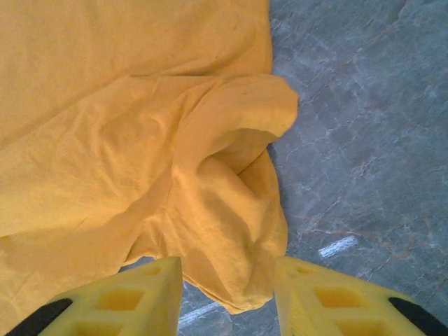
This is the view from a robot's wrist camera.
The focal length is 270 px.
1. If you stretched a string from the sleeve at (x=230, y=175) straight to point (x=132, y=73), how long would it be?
13 cm
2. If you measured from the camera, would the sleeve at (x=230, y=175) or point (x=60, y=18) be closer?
The sleeve at (x=230, y=175)
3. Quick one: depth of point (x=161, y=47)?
24 cm
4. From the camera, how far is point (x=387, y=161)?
23 cm
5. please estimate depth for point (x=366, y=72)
22 cm
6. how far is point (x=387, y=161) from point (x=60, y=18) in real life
32 cm
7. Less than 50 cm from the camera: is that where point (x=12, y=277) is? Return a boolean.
True
